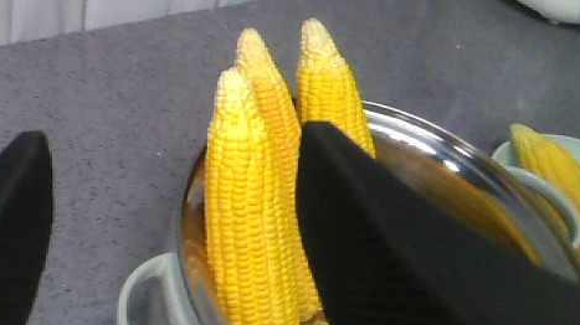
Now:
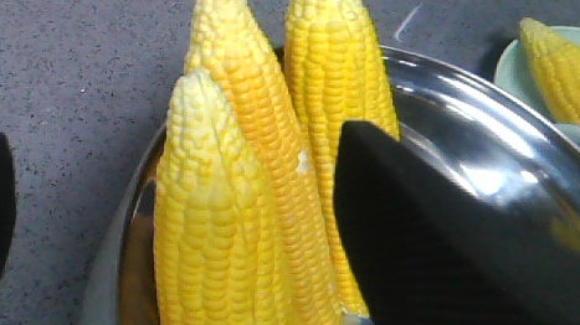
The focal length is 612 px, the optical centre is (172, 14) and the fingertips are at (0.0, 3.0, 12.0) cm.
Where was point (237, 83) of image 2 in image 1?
[259, 93]
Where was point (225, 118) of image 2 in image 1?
[247, 93]
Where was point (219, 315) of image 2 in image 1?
[240, 213]
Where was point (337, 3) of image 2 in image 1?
[327, 57]
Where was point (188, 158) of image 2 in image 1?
[225, 113]
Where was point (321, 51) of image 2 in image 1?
[316, 87]
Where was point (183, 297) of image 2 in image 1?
[220, 203]
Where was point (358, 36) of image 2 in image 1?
[340, 78]
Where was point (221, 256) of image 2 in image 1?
[242, 171]
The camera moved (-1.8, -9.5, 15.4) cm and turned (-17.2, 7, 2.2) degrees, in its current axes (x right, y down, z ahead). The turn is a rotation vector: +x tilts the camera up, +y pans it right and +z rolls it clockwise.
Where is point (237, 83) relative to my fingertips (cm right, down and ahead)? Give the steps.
Match in image 1: (259, 93)
Lens distortion: small
Corrected for the turn = (259, 93) rotated by (17.2, -7, -2.2) degrees = (183, -94)
Parallax in y = -94 − 83 = -177 px
Pixels from centre = -94 − 14 = -108 px
Depth = (focal length × move down − pixels from centre × move ahead) ÷ parallax = (612 × (-9.5) − (-108) × 15.4) ÷ (-177) = (-5814 − (-1663.2)) ÷ (-177) = -4150.8 ÷ (-177) = 23.5 cm
Right of the camera = (x − centre x) × depth ÷ focal length = (237 − 172) × 23.5 ÷ 612 = 2.5 cm
Down from the camera = (y − centre y) × depth ÷ focal length = (83 − 14) × 23.5 ÷ 612 = 2.6 cm
Offset = (right, down, depth) − fingertips = (2.5, 2.6, 23.5) − (0.0, 3.0, 12.0) = (2.5, -0.4, 11.5) cm
If I closed now, would that point be between the fingertips? no
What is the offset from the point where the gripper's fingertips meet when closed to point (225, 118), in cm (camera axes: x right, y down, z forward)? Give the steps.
Match in image 1: (247, 93)
Lens distortion: small
Corrected for the turn = (247, 93) rotated by (17.2, -7, -2.2) degrees = (171, -94)
Parallax in y = -94 − 118 = -212 px
Pixels from centre = -94 − 14 = -108 px
Depth = (focal length × move down − pixels from centre × move ahead) ÷ parallax = (612 × (-9.5) − (-108) × 15.4) ÷ (-212) = (-5814 − (-1663.2)) ÷ (-212) = -4150.8 ÷ (-212) = 19.6 cm
Right of the camera = (x − centre x) × depth ÷ focal length = (225 − 172) × 19.6 ÷ 612 = 1.7 cm
Down from the camera = (y − centre y) × depth ÷ focal length = (118 − 14) × 19.6 ÷ 612 = 3.3 cm
Offset = (right, down, depth) − fingertips = (1.7, 3.3, 19.6) − (0.0, 3.0, 12.0) = (1.7, 0.3, 7.6) cm
If I closed now, would that point be between the fingertips? no
